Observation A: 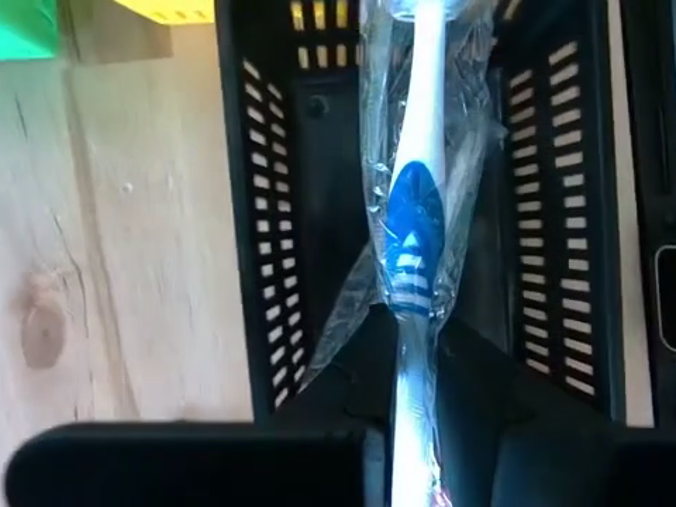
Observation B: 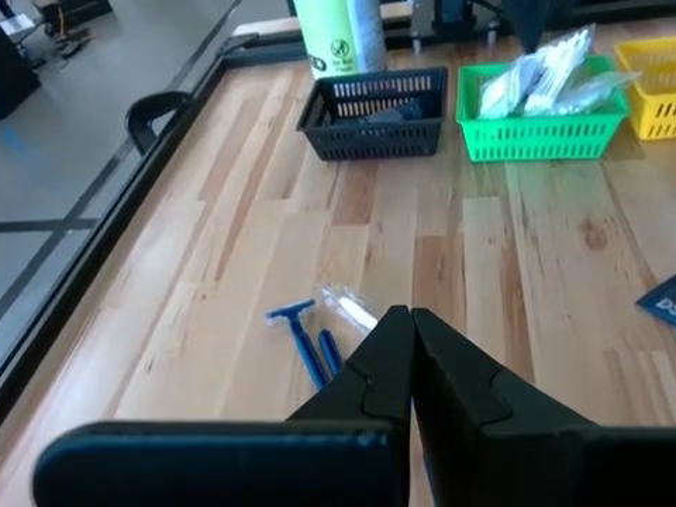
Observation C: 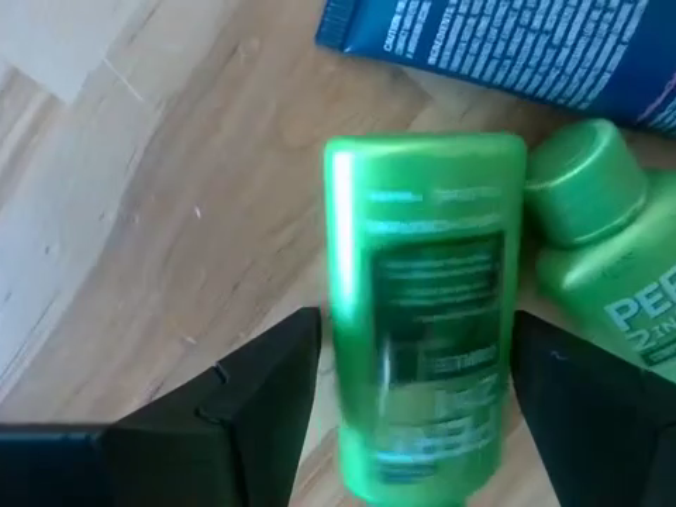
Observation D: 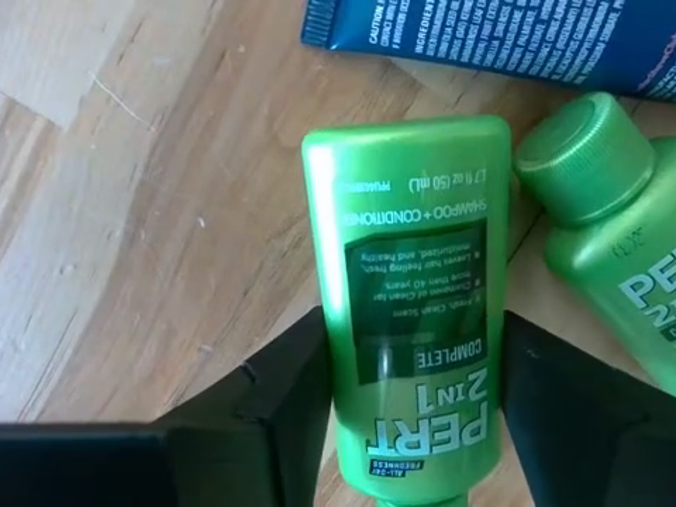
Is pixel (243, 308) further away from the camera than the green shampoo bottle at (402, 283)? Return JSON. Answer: {"result": true}
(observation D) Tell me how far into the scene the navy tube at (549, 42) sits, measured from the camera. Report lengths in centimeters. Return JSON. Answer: {"result_cm": 7.2}
